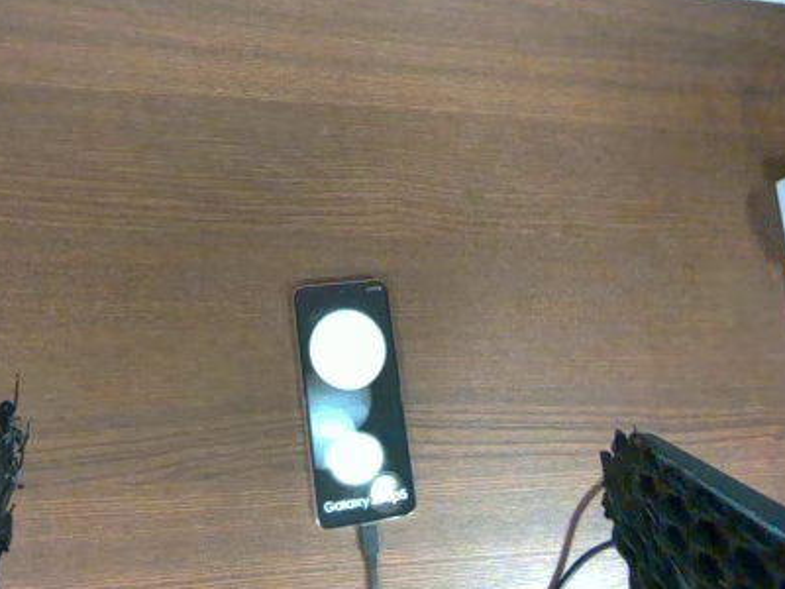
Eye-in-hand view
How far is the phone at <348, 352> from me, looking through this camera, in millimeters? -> It's 457 mm away.
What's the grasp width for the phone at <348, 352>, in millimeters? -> 70 mm wide.
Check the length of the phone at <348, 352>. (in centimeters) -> Best guess, 16.5 cm.
